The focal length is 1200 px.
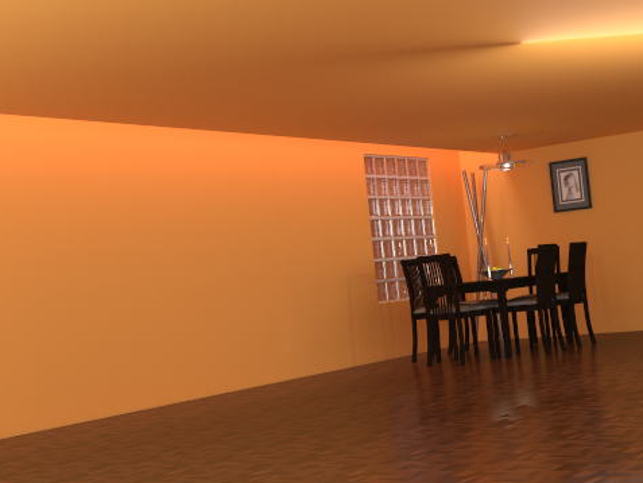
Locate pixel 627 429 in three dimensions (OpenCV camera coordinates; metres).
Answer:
(1.15, 0.71, 4.47)

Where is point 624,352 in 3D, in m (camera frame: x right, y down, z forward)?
(2.06, 0.76, 8.08)

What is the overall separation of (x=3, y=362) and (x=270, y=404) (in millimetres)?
1525

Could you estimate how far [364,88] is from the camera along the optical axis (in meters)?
6.58

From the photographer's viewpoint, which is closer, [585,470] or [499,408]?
[585,470]

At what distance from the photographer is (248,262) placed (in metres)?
8.51

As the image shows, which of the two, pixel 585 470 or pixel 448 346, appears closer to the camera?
pixel 585 470

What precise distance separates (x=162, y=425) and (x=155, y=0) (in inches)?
112

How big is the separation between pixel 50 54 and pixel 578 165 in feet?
21.5

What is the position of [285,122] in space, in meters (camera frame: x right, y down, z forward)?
(-0.23, -0.76, 7.60)

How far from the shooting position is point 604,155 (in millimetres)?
10439

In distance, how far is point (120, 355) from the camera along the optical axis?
24.3ft

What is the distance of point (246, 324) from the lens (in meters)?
8.42

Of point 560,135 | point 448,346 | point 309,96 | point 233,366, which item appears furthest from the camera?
point 448,346

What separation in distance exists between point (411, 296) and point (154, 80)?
3992 millimetres

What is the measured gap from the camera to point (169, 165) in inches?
312

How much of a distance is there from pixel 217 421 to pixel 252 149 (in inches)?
113

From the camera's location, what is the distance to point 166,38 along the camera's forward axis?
4.87 metres

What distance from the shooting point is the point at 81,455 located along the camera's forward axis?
17.9 feet

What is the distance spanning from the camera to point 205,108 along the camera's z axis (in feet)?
22.2

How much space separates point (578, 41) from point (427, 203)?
5.00 metres

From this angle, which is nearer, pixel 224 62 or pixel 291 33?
pixel 291 33

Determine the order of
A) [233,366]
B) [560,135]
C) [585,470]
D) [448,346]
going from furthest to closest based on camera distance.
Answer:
[448,346]
[560,135]
[233,366]
[585,470]
